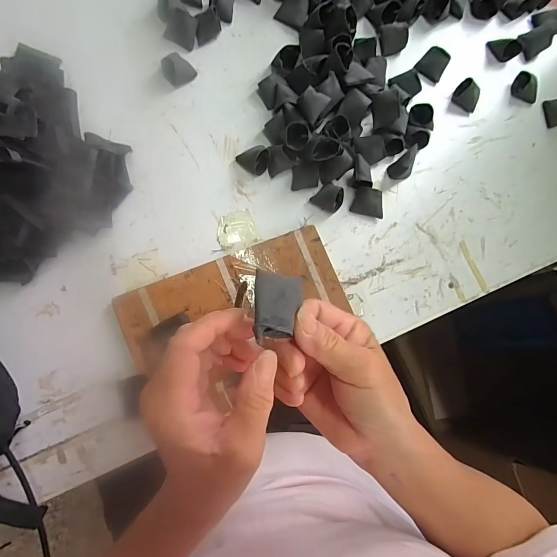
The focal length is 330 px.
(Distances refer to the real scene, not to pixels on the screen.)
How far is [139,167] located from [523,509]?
530 mm

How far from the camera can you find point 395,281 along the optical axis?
465 mm

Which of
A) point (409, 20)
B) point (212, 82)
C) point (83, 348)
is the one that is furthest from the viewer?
point (409, 20)

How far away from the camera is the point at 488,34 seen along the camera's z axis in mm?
606

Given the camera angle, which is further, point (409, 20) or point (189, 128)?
point (409, 20)

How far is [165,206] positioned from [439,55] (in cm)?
46.1

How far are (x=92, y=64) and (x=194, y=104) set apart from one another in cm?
15.0

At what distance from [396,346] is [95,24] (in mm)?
1077

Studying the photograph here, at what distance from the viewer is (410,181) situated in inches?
20.01

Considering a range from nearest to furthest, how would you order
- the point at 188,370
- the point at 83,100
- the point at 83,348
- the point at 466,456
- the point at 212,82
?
the point at 188,370
the point at 83,348
the point at 83,100
the point at 212,82
the point at 466,456

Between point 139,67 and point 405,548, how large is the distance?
23.80 inches

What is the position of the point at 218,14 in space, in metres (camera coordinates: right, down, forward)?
(-0.090, -0.367, 0.494)

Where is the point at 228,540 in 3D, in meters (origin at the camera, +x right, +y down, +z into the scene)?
(-0.042, 0.216, 0.242)

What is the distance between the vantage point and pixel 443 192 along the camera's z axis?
51.4 cm

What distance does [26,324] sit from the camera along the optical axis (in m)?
0.352

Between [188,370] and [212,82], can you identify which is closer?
[188,370]

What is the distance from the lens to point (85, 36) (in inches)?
18.66

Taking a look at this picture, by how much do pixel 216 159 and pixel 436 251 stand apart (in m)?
0.331

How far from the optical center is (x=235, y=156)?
460 mm

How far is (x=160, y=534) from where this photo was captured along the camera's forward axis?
174mm

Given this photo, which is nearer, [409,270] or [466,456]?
[409,270]

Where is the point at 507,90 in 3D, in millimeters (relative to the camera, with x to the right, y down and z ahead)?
(349, -287, 579)

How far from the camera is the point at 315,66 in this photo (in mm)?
497
